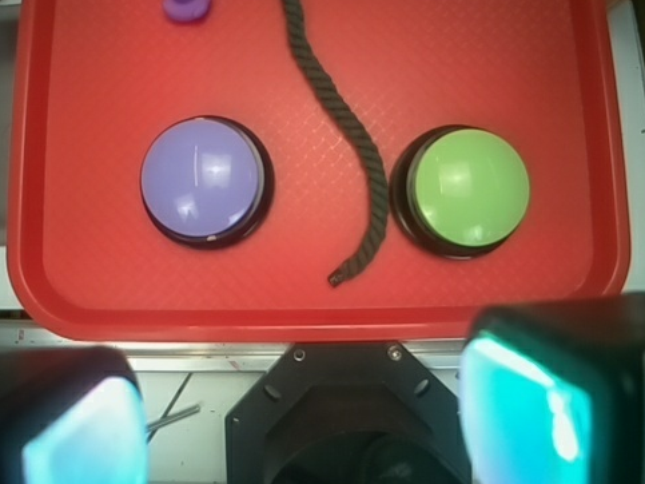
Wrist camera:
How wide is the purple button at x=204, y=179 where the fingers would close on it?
8.1 cm.
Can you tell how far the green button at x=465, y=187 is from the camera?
28.0 cm.
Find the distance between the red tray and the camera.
31.7 cm.
